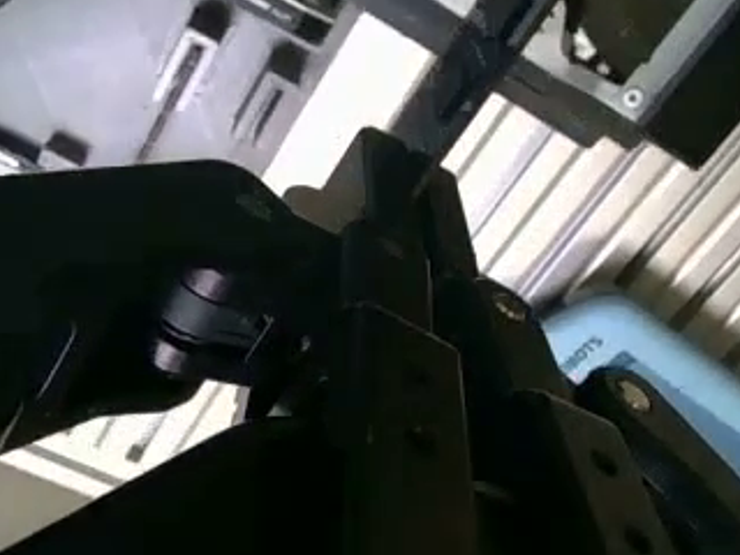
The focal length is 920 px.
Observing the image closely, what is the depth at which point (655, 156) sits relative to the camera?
1.337ft

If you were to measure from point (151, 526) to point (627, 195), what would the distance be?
377 mm

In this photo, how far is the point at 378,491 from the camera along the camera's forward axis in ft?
0.242

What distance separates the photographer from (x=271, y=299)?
11.0 cm

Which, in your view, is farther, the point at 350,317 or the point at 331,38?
the point at 331,38

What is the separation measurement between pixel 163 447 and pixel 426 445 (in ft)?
1.451

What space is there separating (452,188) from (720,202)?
1.016 feet

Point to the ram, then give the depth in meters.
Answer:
(463, 79), 0.148 meters

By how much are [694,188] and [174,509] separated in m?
0.390

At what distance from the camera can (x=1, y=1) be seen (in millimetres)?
308

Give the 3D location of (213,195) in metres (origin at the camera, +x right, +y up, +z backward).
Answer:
(-0.019, 0.010, -0.112)

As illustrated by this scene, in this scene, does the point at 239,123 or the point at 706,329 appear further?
the point at 706,329

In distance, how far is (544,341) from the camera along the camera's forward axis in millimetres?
120

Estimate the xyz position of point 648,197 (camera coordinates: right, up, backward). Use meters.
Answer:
(0.128, 0.037, -0.419)

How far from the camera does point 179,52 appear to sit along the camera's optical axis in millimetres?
359

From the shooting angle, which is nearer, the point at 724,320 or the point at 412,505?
the point at 412,505

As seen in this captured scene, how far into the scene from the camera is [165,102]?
387mm

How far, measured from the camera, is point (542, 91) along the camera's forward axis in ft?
0.780
